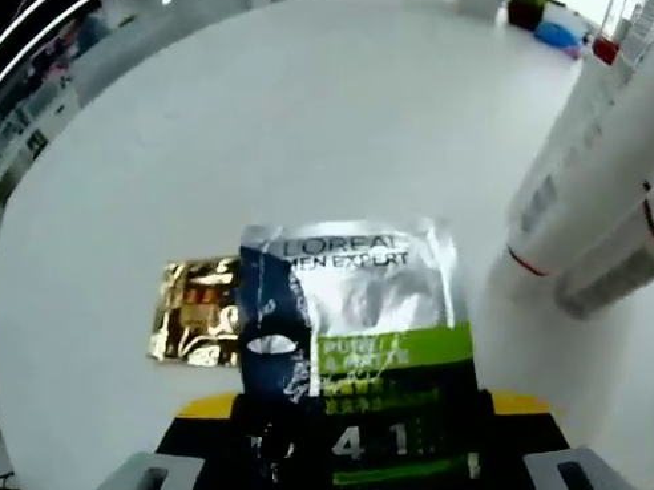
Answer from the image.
| closest between the face-mask sachet at (359, 333) and the white table at (299, 121) | the face-mask sachet |
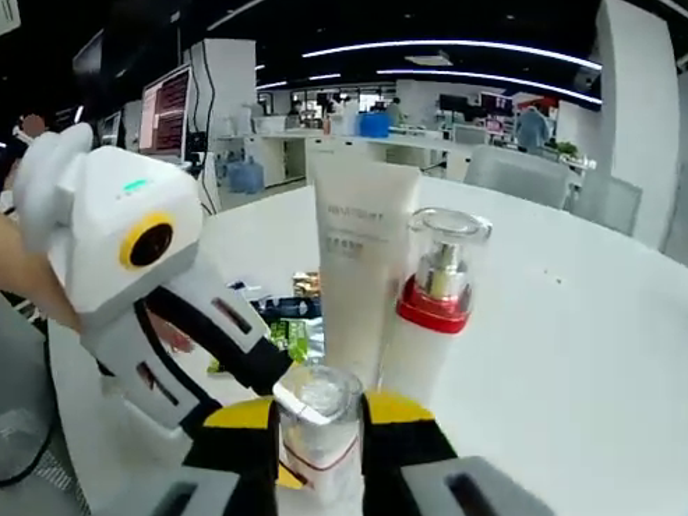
| closest between point (394, 366) and point (470, 378) | point (394, 366) |
